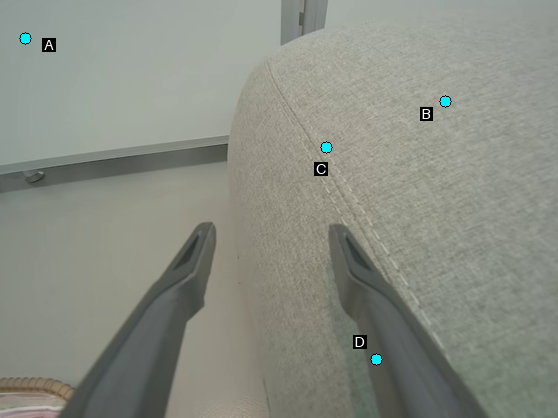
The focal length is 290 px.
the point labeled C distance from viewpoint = 5.9 in.
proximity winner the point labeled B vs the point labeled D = The point labeled D.
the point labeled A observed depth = 15.4 in.
